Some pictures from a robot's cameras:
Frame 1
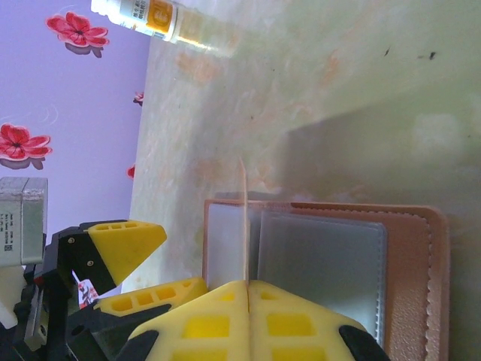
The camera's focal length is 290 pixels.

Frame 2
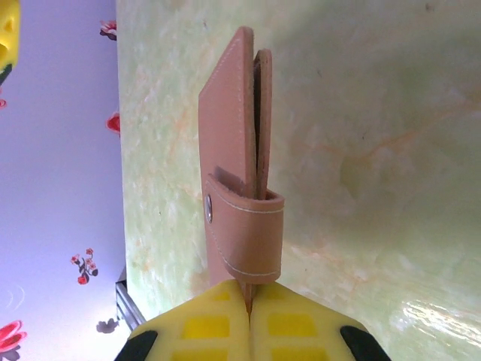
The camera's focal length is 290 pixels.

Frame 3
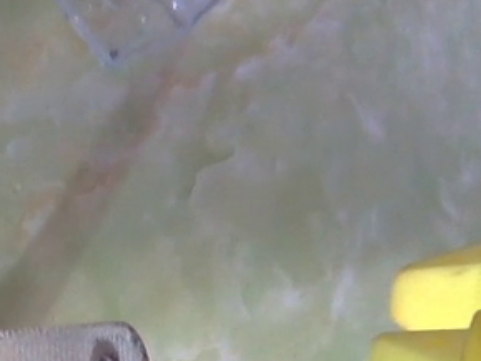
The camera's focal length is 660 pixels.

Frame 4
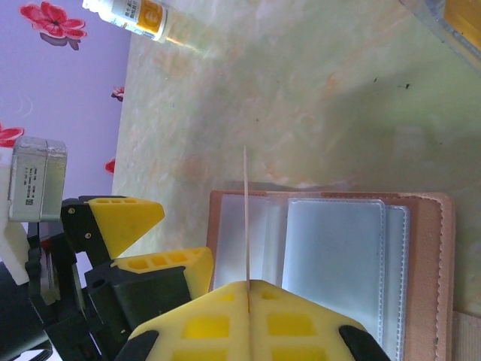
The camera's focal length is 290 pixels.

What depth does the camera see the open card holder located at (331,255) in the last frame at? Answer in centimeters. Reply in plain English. About 14.1 centimeters from the camera.
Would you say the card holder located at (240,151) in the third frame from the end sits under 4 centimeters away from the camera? no
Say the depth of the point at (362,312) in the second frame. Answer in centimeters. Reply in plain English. 13.9 centimeters.
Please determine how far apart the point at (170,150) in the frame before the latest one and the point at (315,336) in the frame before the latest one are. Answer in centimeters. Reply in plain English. It's about 8.7 centimeters.
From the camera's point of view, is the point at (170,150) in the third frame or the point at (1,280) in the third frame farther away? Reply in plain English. The point at (170,150) in the third frame is further.
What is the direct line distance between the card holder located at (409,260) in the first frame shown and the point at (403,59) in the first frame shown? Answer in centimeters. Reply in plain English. Around 6.3 centimeters.
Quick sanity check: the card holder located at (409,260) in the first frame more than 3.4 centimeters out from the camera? yes
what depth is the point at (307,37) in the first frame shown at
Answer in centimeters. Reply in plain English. Maybe 14.0 centimeters.
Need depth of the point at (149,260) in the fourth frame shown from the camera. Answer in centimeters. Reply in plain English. I'd say 16.5 centimeters.
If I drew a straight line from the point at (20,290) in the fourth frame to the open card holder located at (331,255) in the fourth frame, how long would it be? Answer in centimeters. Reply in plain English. I get 16.5 centimeters.
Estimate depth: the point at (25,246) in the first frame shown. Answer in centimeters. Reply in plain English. Depth: 15.4 centimeters.
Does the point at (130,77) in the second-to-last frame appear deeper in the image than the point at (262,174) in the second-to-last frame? no
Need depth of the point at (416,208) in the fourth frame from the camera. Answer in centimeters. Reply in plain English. I'd say 11.7 centimeters.
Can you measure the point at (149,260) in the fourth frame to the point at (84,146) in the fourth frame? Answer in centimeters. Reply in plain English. Best guess: 58.3 centimeters.
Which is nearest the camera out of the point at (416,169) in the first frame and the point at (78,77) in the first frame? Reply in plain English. the point at (416,169) in the first frame
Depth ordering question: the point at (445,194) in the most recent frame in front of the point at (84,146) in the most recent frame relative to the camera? yes
